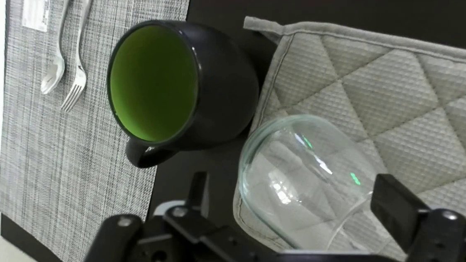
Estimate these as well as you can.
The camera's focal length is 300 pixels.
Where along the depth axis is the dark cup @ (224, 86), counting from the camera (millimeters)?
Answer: roughly 214 millimeters
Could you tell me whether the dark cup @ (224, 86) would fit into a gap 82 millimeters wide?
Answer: no
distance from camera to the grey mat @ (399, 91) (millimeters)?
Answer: roughly 232 millimeters
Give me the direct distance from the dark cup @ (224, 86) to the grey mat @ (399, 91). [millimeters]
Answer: roughly 134 millimeters
